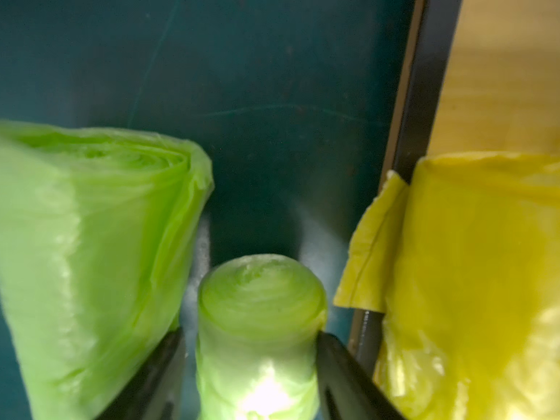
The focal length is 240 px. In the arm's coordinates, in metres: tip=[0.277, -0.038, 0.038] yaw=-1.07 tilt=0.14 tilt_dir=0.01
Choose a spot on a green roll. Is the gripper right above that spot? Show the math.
Green roll: at (262, 301)
Where the gripper would land: (251, 347)
Gap right in the image ≈ 0.003 m
Gap up in the image ≈ 0.021 m
Image right, in the arm's axes = (cos(yaw), sin(yaw)) = (cos(-1.07), sin(-1.07)) = (0.480, -0.877)
Image up, in the arm's axes = (-sin(yaw), cos(yaw)) = (0.877, 0.480)
Move = gap right × image right + gap up × image up = 0.003 × (0.480, -0.877) + 0.021 × (0.877, 0.480) = (0.020, 0.007) m
Target = tip + move = (0.277, -0.038) + (0.020, 0.007) = (0.297, -0.031) m
Distance to move = √(0.020² + 0.007²) = 0.021 m
Lined up (within 0.02 m)? 0.021 ≥ 0.02, so no
